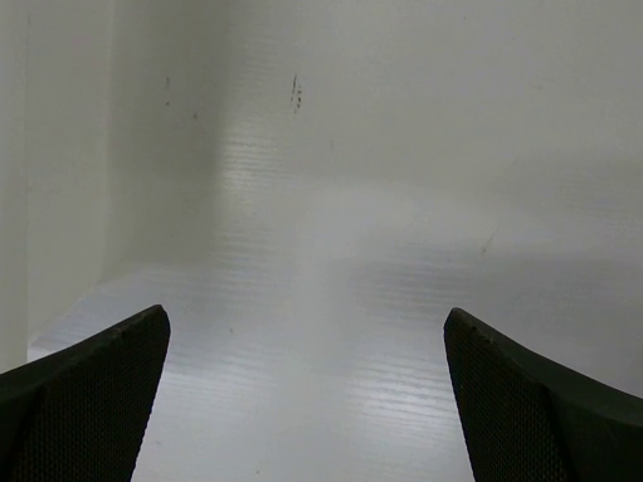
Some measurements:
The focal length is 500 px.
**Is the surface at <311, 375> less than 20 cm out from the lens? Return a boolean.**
false

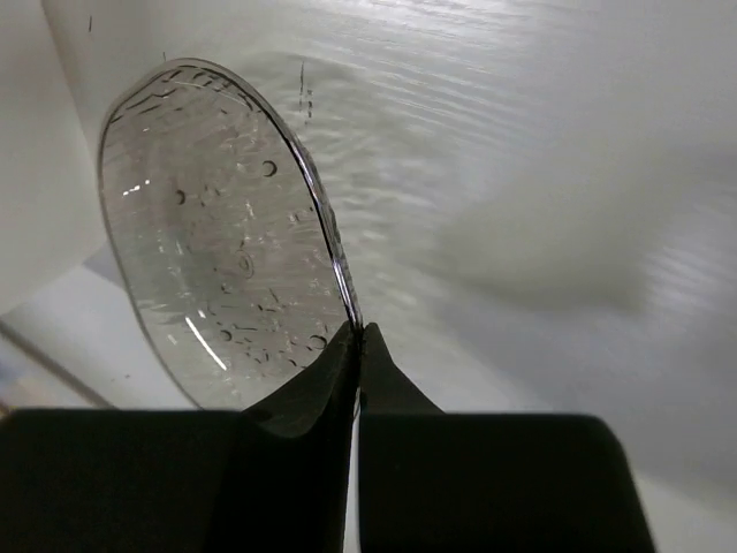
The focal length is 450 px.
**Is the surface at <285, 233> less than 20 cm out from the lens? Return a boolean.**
true

